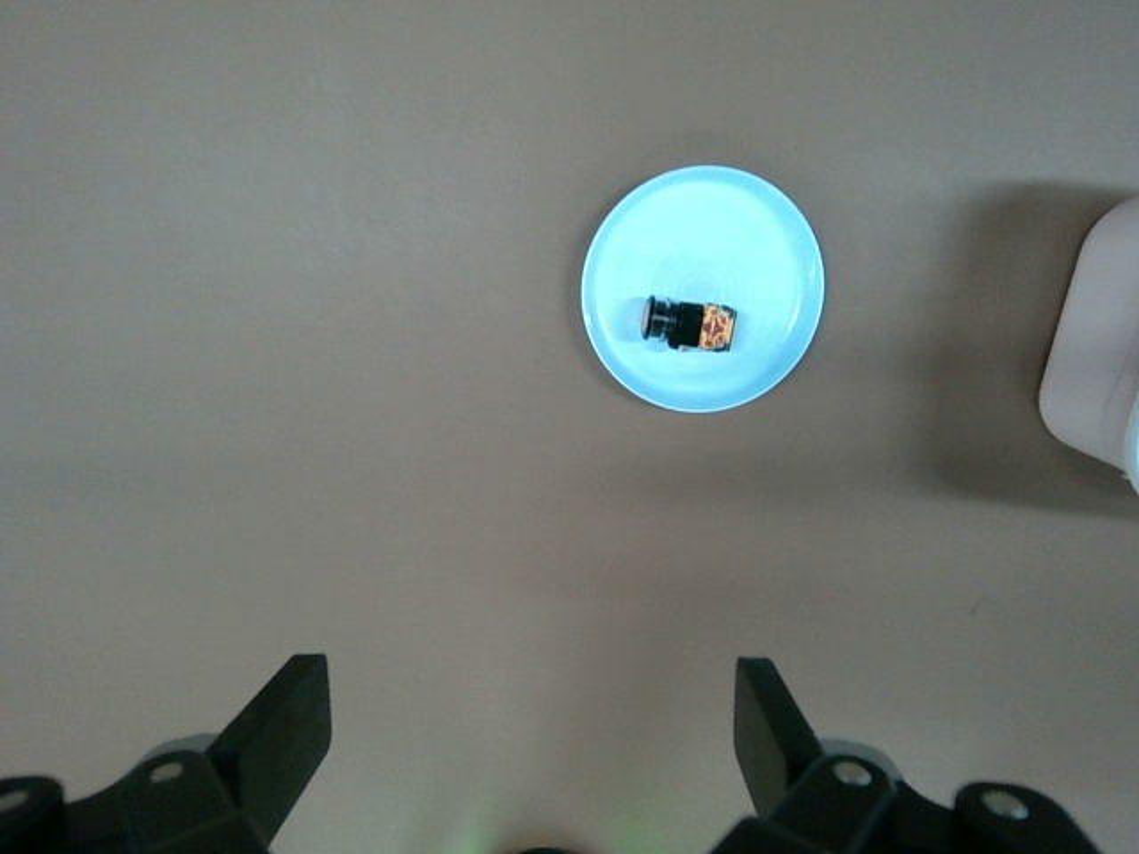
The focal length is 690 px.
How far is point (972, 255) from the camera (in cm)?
53.8
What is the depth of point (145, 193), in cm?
53.4
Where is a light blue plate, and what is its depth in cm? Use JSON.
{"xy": [705, 232], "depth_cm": 53.3}
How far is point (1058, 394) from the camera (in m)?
0.525
